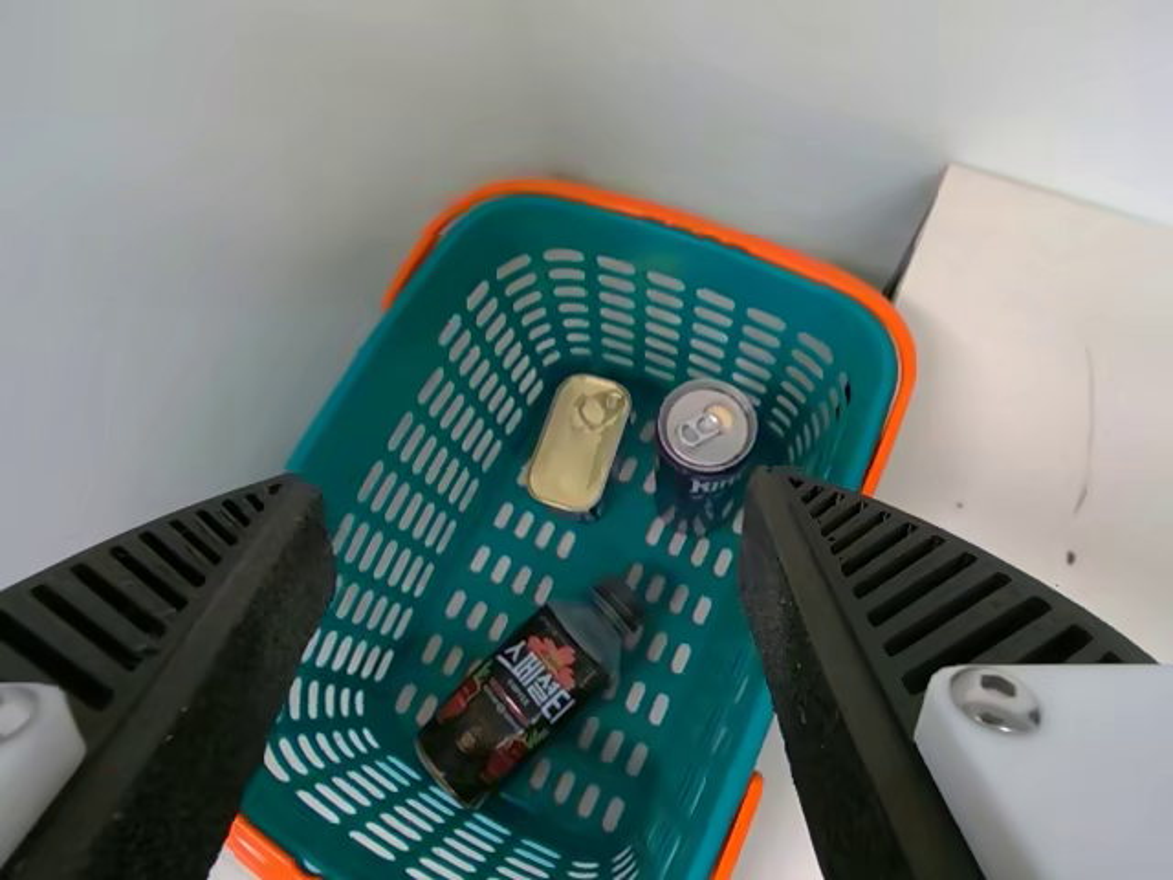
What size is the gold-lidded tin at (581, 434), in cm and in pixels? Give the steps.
Actual size ≈ 10.2 cm
Edges: (558, 508), (599, 377)
Apparent size = √((599 - 558)² + (508 - 377)²) = 137 px
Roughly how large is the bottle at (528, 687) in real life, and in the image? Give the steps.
Actual size ≈ 16.4 cm
Edges: (432, 775), (633, 593)
Apparent size = √((633 - 432)² + (775 - 593)²) = 271 px
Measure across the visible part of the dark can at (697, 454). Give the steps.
Actual size ≈ 5.0 cm
Edges: (657, 446), (746, 465)
Apparent size = √((746 - 657)² + (465 - 446)²) = 91 px
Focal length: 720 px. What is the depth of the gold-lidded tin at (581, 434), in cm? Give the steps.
Depth = focal length · actual size / apparent size = 720 · 10.2 / 137 = 53.6 cm
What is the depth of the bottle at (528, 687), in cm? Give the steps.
Depth = focal length · actual size / apparent size = 720 · 16.4 / 271 = 43.6 cm
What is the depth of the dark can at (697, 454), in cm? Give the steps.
Depth = focal length · actual size / apparent size = 720 · 5.0 / 91 = 39.6 cm
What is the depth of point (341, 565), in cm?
41.7
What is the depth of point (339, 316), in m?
0.493
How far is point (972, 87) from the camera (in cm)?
40.9
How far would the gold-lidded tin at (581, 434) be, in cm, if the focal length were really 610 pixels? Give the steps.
Depth = focal length · actual size / apparent size = 610 · 10.2 / 137 = 45.4 cm
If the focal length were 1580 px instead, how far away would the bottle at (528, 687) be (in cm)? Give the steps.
Depth = focal length · actual size / apparent size = 1580 · 16.4 / 271 = 95.6 cm
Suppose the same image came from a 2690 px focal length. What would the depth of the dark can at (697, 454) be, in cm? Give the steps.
Depth = focal length · actual size / apparent size = 2690 · 5.0 / 91 = 147.8 cm
